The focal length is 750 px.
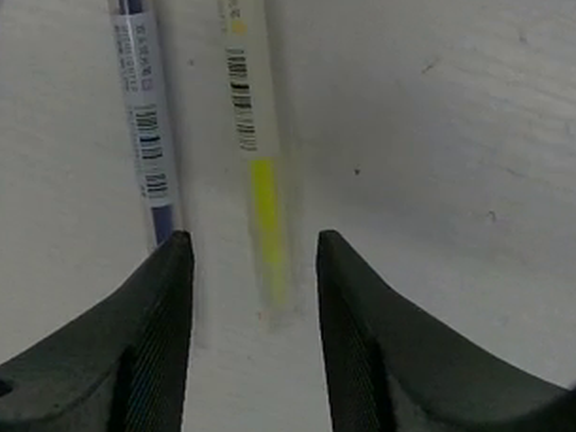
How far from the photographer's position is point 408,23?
0.525 feet

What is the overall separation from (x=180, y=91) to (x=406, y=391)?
0.120m

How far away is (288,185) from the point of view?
0.184 metres

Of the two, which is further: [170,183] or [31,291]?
[31,291]

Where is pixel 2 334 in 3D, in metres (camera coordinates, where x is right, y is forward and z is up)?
(-0.084, 0.220, -0.035)

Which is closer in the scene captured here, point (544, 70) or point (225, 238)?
point (544, 70)

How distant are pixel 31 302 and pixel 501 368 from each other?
6.44 inches

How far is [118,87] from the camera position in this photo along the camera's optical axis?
0.175 m

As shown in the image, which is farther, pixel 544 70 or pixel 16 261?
pixel 16 261

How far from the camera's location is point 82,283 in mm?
207

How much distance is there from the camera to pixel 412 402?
0.210 ft

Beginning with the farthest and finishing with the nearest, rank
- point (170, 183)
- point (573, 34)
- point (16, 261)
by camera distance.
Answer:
1. point (16, 261)
2. point (170, 183)
3. point (573, 34)

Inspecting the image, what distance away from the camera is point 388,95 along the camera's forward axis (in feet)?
0.555

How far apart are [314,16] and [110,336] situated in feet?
0.312

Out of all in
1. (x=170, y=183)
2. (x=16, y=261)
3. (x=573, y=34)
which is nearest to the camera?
(x=573, y=34)

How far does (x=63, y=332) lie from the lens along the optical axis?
9.2 cm

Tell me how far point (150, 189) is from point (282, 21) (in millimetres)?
53

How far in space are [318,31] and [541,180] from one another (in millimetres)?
63

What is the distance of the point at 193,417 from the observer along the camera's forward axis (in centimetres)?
22.9

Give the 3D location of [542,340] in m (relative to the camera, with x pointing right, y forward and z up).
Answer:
(0.066, 0.200, -0.032)

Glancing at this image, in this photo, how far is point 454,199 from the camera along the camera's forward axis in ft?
0.595

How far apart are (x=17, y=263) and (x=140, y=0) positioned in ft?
0.284

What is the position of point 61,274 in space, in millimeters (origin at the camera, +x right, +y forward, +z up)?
(-63, 206, -16)
